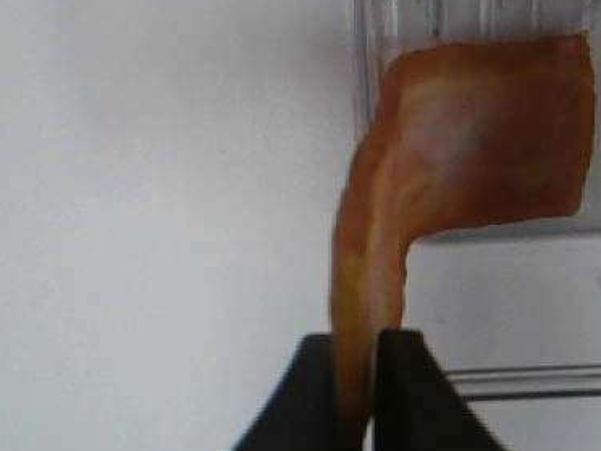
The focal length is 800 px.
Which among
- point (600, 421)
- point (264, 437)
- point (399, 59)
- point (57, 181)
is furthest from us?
point (600, 421)

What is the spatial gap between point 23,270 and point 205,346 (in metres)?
0.05

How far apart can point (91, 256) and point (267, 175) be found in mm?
49

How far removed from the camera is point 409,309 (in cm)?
20.0

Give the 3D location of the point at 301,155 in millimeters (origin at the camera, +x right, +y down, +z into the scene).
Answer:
(0, -16, 184)

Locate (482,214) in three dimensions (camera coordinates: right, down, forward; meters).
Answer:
(0.041, -0.003, 0.180)

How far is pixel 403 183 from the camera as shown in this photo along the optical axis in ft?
0.54

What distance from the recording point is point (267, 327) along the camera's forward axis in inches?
8.09

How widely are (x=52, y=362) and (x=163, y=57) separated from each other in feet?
0.29

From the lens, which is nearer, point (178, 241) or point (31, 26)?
point (31, 26)

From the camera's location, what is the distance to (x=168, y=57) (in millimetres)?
176

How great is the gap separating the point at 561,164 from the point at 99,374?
0.421ft

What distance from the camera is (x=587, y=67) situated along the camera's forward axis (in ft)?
0.54

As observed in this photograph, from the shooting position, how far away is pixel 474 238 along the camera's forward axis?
0.625 feet

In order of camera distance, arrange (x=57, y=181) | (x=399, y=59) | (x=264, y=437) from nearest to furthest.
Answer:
(x=264, y=437)
(x=399, y=59)
(x=57, y=181)

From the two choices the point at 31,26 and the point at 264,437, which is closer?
the point at 264,437

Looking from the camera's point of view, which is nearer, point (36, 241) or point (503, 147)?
point (503, 147)

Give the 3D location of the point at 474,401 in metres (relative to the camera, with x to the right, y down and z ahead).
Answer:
(0.046, 0.047, 0.213)

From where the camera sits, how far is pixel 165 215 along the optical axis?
19.3cm

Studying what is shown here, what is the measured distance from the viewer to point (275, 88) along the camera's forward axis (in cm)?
17.7

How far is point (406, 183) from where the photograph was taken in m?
0.17

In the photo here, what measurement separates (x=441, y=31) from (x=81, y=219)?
0.10m

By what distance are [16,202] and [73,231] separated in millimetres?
14
